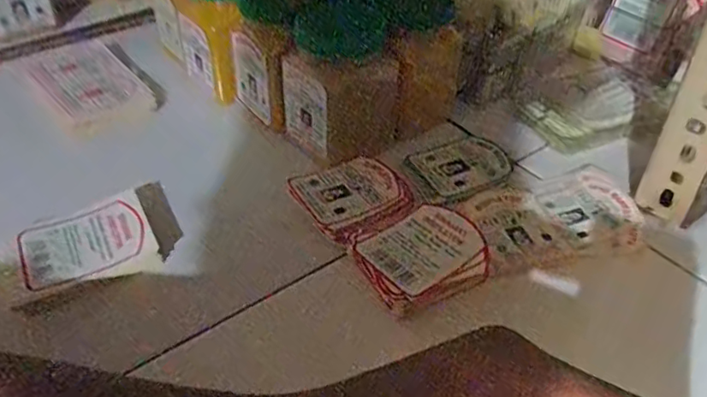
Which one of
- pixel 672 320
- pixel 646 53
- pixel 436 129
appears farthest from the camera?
pixel 646 53

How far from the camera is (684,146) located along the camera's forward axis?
0.37 m

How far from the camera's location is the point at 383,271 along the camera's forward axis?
338 mm

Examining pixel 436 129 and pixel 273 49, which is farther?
pixel 436 129

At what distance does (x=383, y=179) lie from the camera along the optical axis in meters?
0.42

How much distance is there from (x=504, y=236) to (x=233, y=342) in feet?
0.61

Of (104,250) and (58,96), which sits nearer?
(104,250)

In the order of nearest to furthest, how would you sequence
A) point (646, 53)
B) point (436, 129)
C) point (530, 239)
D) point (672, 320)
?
1. point (672, 320)
2. point (530, 239)
3. point (436, 129)
4. point (646, 53)

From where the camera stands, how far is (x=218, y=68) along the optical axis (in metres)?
0.47

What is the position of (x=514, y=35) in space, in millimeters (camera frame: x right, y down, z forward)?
(134, -135, 488)

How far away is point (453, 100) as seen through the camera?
1.563ft

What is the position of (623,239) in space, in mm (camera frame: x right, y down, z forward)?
(178, 27, 388)

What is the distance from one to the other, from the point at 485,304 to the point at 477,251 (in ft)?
0.10

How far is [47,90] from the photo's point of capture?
46.7 centimetres

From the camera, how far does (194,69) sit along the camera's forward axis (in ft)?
1.65

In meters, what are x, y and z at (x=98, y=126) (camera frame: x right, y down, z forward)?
(-0.203, -0.058, 0.468)

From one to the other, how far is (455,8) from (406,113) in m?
0.11

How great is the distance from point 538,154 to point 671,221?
10.6 centimetres

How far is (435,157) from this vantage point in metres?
0.44

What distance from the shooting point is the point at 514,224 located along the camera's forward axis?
1.303 feet

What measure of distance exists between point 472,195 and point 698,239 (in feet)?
0.49

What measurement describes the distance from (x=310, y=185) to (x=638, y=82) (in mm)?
325

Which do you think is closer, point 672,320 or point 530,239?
point 672,320
